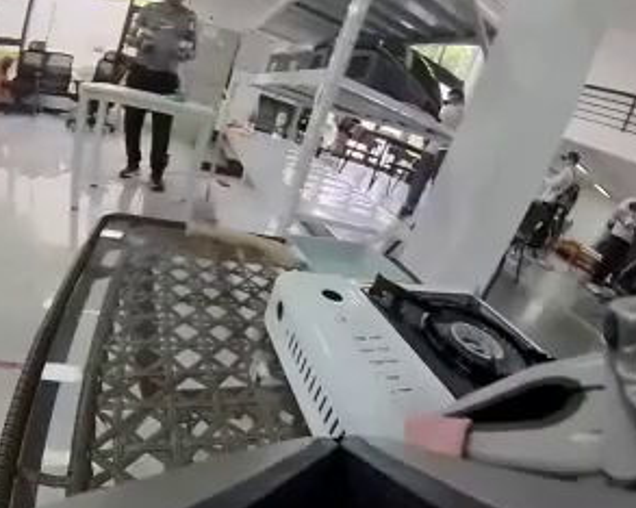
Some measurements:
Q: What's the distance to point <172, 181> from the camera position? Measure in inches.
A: 112.7 in.
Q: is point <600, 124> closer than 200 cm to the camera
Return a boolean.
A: False
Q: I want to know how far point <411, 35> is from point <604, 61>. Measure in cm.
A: 611.6 cm.
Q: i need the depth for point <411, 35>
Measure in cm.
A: 137.7 cm.
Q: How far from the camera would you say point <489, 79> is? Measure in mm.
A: 868 mm.
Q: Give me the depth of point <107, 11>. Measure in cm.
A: 357.0 cm.
